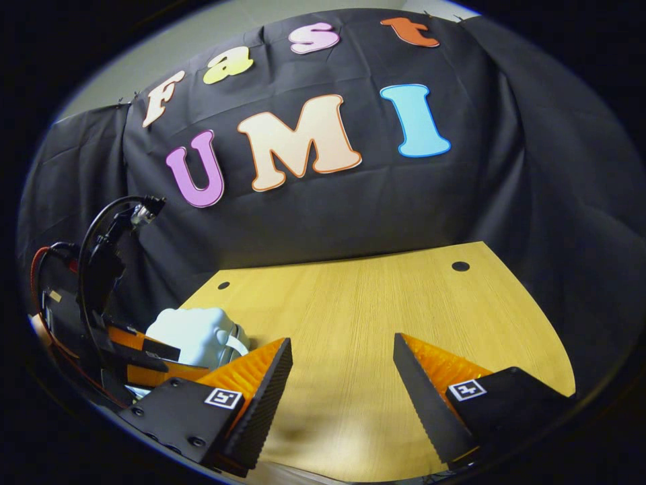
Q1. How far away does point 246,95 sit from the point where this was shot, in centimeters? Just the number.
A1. 60.1

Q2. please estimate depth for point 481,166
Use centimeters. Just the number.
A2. 56.1

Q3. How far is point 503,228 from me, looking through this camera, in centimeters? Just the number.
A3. 62.6

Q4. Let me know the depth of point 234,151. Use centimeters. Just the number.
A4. 67.3

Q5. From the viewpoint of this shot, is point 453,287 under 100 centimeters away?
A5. yep

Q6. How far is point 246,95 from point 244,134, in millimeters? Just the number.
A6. 200

